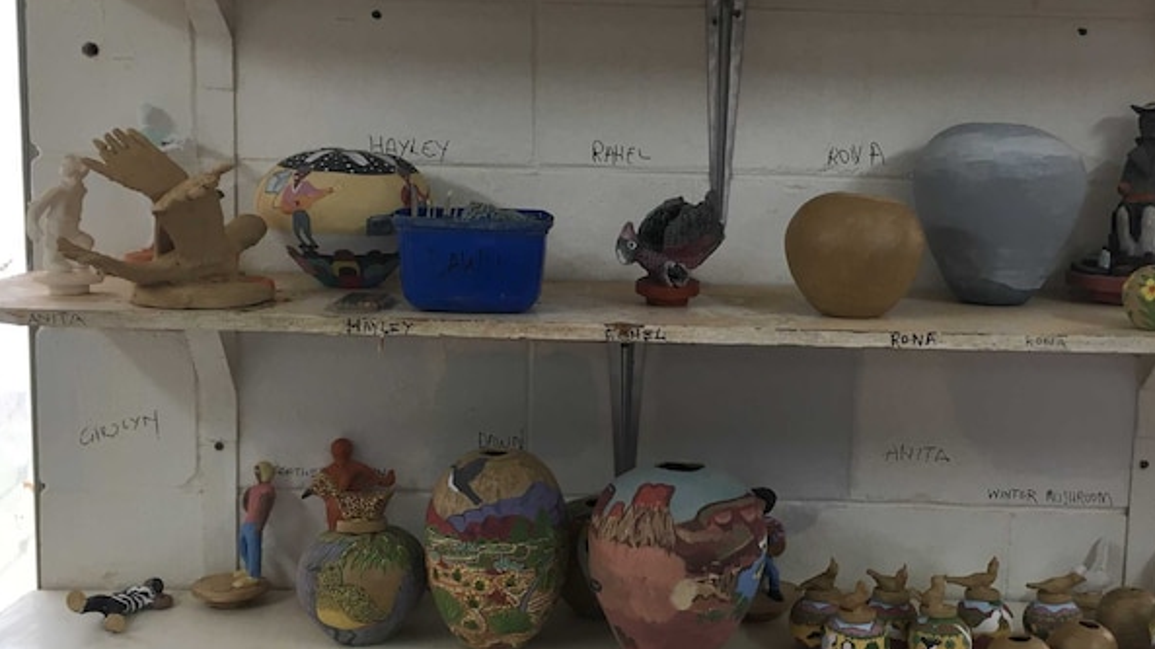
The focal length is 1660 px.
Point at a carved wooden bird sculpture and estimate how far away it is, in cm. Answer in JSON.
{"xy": [672, 238], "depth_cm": 201.4}
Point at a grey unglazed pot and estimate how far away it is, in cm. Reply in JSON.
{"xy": [998, 207], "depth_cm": 205.0}
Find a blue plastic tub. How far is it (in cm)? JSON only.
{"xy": [472, 262], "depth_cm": 194.4}
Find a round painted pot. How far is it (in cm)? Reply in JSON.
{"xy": [676, 562], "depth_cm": 193.6}
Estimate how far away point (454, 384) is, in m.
2.255
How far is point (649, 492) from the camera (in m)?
1.969
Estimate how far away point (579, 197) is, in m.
2.222
